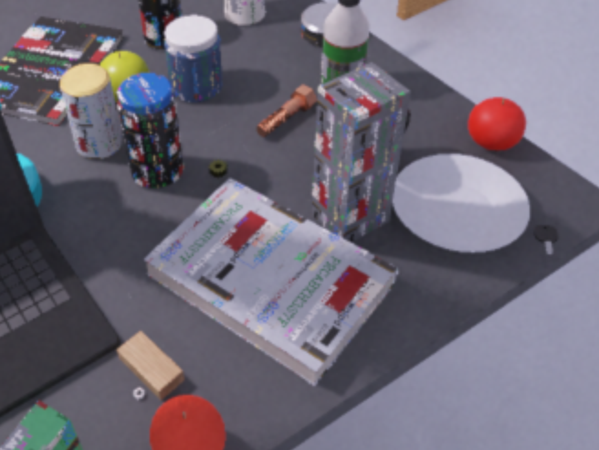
### does the block at (150, 364) exceed 140 centimeters in distance from the camera
No.

### Depth reading at the bottle at (344, 37)? (in centimeters)
102.2 centimeters.

### Which is further off, the book at (273, 277) or the surface at (30, 152)?
The surface at (30, 152).

### Camera distance of the jar at (150, 130)? (in centimeters)
89.8 centimeters.

### From where this photo was taken, how far away is the surface at (567, 13)? (in centimeters)
270.7 centimeters.

